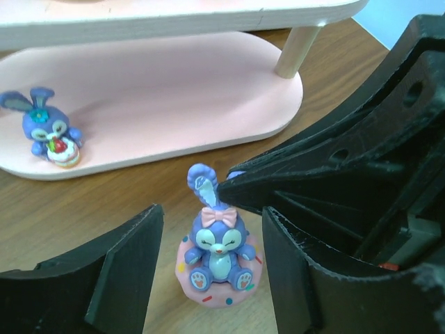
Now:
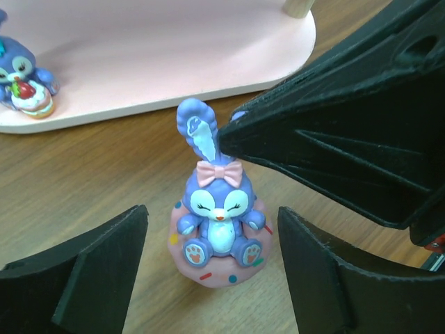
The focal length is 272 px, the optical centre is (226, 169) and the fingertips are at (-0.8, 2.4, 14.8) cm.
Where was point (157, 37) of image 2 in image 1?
[167, 97]
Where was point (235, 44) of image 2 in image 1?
[233, 101]
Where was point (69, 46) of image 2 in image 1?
[95, 105]
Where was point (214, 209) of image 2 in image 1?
[215, 244]
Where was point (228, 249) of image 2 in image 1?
[225, 276]
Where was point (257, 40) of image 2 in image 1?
[252, 98]
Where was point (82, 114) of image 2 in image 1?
[102, 164]
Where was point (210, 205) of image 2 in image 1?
[211, 241]
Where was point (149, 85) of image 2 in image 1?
[159, 138]
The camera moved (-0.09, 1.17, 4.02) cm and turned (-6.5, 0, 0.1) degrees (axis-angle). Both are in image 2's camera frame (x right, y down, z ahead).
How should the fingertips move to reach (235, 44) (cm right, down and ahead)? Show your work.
Match in image 1: (233, 101)
Lens distortion: small, but the point shifts too little to triangulate reliably
Depth ≈ 29.0 cm
Right of the camera = (x − centre x) × depth ÷ focal length = (235 − 226) × 29.0 ÷ 272 = 1.0 cm
Down from the camera = (y − centre y) × depth ÷ focal length = (44 − 169) × 29.0 ÷ 272 = -13.3 cm
Offset = (right, down, depth) − fingertips = (1.0, -13.3, 29.0) − (-0.8, 2.4, 14.8) = (1.8, -15.7, 14.2) cm
Would closing now pinch that exact spot? no
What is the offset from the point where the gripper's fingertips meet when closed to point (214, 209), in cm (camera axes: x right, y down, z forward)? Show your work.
Match in image 1: (215, 244)
Lens distortion: small
Corrected for the turn = (215, 244) rotated by (6.5, 0, -0.1) degrees = (215, 212)
Parallax in y = 212 − 209 = 3 px, too small to triangulate
Depth ≈ 13.1 cm
Right of the camera = (x − centre x) × depth ÷ focal length = (214 − 226) × 13.1 ÷ 272 = -0.6 cm
Down from the camera = (y − centre y) × depth ÷ focal length = (209 − 169) × 13.1 ÷ 272 = 1.9 cm
Offset = (right, down, depth) − fingertips = (-0.6, 1.9, 13.1) − (-0.8, 2.4, 14.8) = (0.2, -0.5, -1.7) cm
Would closing now pinch that exact spot? maybe
